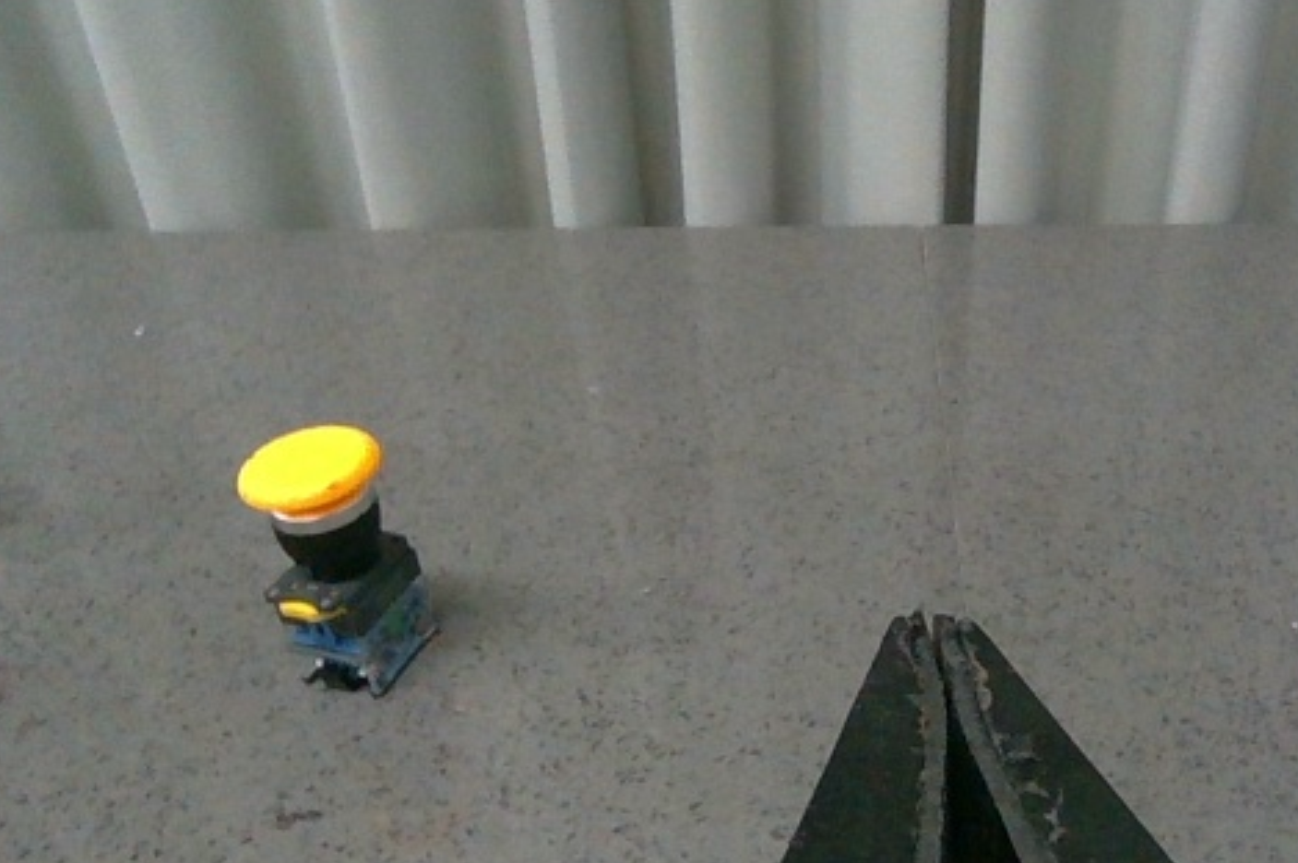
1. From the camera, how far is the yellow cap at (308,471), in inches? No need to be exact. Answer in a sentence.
The yellow cap at (308,471) sits 12 inches from the camera.
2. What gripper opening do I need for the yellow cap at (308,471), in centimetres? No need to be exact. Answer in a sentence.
A gripper closing on the yellow cap at (308,471) needs an opening of about 4 centimetres.
